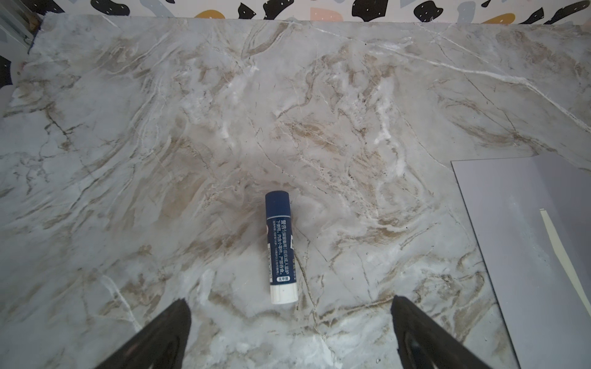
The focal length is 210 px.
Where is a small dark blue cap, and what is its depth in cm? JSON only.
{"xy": [278, 197], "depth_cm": 20.7}
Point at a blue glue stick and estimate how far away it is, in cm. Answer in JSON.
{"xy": [280, 239], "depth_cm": 19.4}
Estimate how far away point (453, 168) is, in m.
0.25
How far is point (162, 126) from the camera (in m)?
0.25
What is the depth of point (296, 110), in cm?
26.8
